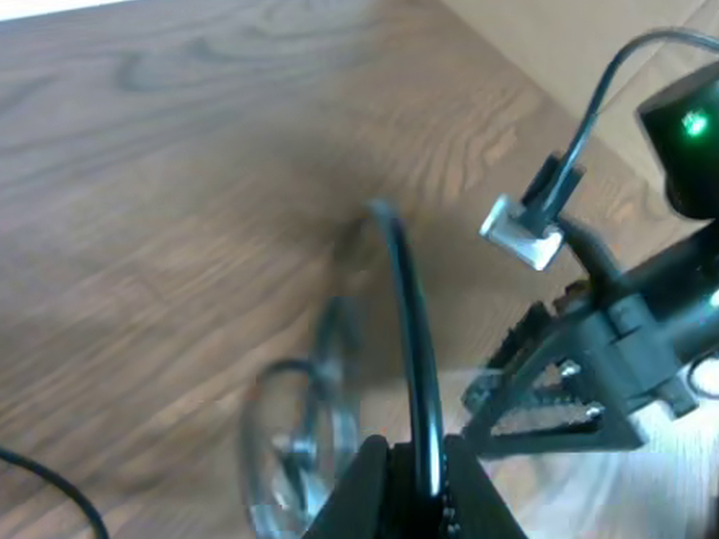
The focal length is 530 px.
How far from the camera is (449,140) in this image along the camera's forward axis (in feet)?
1.998

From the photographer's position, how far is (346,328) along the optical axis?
1.330 feet

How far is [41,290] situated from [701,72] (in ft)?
1.233

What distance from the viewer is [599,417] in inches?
8.85

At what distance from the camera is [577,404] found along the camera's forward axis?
22.9cm

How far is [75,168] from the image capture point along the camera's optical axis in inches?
15.42

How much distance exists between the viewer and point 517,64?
2.641 feet

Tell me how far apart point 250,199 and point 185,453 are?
8.08 inches

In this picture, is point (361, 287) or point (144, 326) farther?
point (361, 287)

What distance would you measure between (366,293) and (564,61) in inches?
21.91

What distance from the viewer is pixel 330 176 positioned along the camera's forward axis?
0.492 metres

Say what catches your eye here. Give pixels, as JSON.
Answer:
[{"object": "black cable", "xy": [411, 324]}]

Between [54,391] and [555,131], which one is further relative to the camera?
[555,131]

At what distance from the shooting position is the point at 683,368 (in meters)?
0.227

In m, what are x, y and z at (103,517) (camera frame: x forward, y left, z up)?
(0.280, 0.129, -0.126)

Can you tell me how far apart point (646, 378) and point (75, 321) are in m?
0.313

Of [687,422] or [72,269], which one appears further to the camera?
[687,422]

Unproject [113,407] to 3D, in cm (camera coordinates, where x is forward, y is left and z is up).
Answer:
(31.2, 13.7, -7.8)
